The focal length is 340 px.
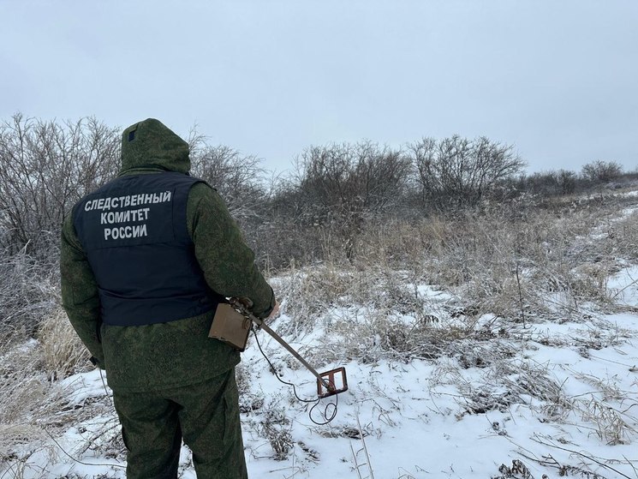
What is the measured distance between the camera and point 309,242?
7.91 m

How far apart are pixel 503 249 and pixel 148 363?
5.08 meters

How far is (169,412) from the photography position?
1454mm

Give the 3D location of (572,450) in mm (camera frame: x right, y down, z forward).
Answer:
(1452, 1207, 1963)

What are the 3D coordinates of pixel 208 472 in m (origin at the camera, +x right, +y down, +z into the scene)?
(-0.47, 0.98, 1.45)

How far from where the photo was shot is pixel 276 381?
3.15m

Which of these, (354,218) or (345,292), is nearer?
(345,292)

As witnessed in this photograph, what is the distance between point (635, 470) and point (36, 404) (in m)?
4.04

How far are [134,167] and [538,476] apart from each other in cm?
255

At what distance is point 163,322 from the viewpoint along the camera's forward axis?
1.33 m

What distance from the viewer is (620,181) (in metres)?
28.1

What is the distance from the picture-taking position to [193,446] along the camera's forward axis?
145 cm

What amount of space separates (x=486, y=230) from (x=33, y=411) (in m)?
6.41

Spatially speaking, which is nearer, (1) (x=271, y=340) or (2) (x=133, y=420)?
(2) (x=133, y=420)

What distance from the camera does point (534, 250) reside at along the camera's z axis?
5.21 m

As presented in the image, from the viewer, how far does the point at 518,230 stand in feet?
21.2

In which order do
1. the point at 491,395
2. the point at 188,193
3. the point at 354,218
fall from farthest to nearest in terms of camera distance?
the point at 354,218 > the point at 491,395 > the point at 188,193

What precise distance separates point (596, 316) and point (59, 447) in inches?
191

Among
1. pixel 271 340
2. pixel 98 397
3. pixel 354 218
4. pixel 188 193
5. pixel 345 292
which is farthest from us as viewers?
pixel 354 218

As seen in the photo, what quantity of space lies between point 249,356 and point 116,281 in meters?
2.63

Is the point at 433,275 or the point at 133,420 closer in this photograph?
the point at 133,420

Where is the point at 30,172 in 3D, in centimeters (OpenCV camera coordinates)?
(-568, -132, 677)

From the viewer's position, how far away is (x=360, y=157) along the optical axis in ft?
36.4
